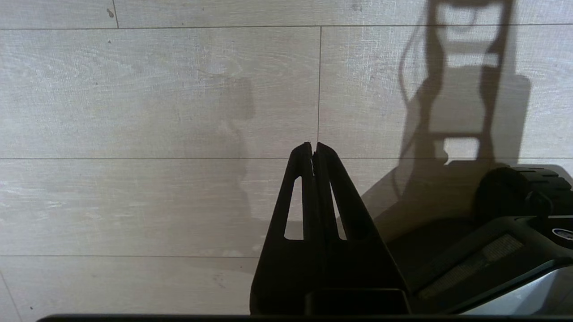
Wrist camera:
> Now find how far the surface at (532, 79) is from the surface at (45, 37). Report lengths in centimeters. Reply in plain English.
The surface at (45, 37) and the surface at (532, 79) sit about 70.6 centimeters from each other.
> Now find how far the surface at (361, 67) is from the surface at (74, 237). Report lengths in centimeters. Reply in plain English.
The surface at (74, 237) and the surface at (361, 67) sit about 58.7 centimeters from each other.
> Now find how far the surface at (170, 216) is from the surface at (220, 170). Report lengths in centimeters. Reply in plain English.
The surface at (220, 170) and the surface at (170, 216) sit about 13.3 centimeters from each other.
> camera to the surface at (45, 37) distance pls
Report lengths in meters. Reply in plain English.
In camera coordinates, the surface at (45, 37) has a depth of 0.412 meters.
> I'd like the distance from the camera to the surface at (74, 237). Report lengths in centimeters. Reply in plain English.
In this image, the depth of the surface at (74, 237) is roughly 53.6 centimeters.
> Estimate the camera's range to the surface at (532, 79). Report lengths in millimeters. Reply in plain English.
The camera sees the surface at (532, 79) at a depth of 421 millimeters.
